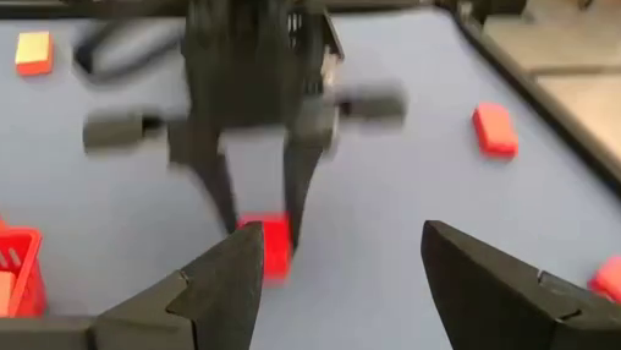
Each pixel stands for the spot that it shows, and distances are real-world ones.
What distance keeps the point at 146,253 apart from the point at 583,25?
329.6 centimetres

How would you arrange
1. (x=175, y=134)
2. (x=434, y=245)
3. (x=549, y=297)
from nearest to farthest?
(x=549, y=297) < (x=434, y=245) < (x=175, y=134)

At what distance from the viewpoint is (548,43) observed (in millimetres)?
2434

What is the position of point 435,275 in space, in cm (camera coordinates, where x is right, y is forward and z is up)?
(3.0, 9.7, -2.4)

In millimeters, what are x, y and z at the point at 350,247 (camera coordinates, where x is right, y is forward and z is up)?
(29, 289, -53)

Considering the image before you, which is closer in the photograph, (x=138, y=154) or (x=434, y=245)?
(x=434, y=245)

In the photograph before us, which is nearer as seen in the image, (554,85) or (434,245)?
(434,245)

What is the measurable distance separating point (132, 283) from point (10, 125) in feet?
0.65

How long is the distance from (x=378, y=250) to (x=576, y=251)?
0.16 metres

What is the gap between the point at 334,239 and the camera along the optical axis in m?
0.29

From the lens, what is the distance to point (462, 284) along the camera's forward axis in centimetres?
8.4

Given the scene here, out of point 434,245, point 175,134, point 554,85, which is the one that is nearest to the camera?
point 434,245

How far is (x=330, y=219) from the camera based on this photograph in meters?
0.30

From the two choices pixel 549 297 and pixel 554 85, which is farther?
pixel 554 85

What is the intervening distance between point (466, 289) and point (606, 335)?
33 mm

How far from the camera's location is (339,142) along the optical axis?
1.195 feet

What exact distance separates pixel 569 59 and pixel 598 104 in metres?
0.45

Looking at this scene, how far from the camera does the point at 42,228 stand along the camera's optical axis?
0.887 feet

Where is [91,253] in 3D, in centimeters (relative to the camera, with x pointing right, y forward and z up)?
(-14.7, 26.2, -5.3)

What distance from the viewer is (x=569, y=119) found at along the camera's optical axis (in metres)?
0.41

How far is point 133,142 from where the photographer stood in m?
0.19

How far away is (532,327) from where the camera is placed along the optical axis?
0.206ft

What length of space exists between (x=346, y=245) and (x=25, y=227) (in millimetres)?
226
